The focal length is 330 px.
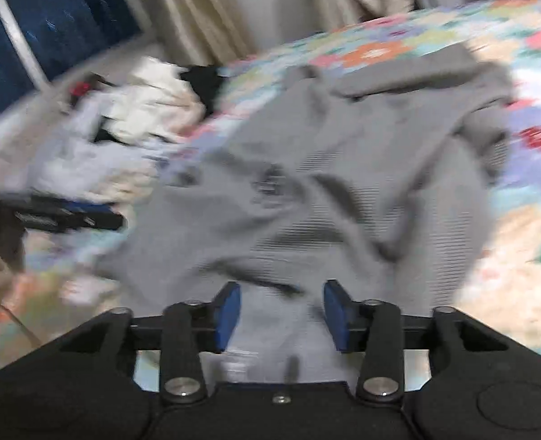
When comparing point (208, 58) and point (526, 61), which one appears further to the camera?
point (208, 58)

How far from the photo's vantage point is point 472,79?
347 millimetres

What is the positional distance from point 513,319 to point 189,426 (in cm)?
20.5

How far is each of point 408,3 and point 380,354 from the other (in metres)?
1.339

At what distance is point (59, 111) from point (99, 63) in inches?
12.87

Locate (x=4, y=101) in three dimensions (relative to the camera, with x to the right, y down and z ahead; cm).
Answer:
(-107.0, -46.3, 95.9)

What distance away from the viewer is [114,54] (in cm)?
129.0

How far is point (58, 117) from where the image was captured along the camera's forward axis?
3.500 feet

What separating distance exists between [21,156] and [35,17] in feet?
2.463

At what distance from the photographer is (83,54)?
130.7 centimetres

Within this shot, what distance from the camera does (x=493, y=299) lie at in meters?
0.179

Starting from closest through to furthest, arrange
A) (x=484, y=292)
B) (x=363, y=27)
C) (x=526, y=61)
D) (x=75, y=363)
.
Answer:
(x=75, y=363) < (x=484, y=292) < (x=526, y=61) < (x=363, y=27)

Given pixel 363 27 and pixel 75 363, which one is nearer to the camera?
pixel 75 363

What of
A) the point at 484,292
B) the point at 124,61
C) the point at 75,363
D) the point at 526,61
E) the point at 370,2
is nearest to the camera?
the point at 75,363

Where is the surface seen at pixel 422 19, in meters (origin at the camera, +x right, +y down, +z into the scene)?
(0.428, -0.566, 0.748)

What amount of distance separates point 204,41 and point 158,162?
1.070 m

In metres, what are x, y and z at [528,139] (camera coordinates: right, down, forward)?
(0.263, -0.081, 0.260)

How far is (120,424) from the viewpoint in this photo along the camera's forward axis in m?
0.044

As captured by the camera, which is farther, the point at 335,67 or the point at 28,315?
the point at 335,67

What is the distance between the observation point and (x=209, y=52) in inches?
55.90

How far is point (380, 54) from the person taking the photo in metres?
0.616

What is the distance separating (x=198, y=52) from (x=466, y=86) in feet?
4.339

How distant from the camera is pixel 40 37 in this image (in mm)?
1112
